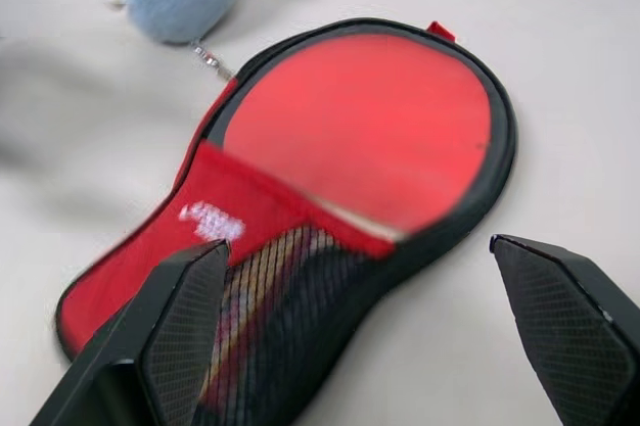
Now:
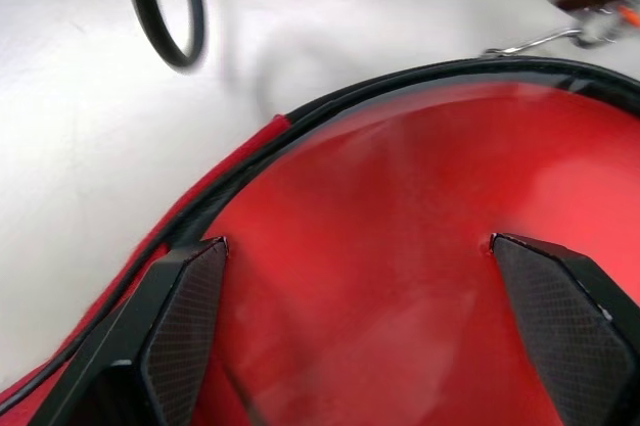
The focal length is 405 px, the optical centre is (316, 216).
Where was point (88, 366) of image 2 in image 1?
on the gripper
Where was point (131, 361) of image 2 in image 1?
on the gripper
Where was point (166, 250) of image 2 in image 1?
on the gripper
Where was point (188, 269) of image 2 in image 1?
on the gripper
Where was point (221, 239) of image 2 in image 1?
on the gripper
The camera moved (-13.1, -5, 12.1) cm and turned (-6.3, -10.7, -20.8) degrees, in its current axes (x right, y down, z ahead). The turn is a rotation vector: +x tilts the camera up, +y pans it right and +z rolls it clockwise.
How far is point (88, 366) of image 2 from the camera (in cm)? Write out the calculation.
Same point in image 1: it moves with the camera, so can't triangulate
Depth by eye ~ 5.8 cm
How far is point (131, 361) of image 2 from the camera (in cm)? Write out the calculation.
Same point in image 1: it moves with the camera, so can't triangulate
Depth by eye ~ 5.8 cm
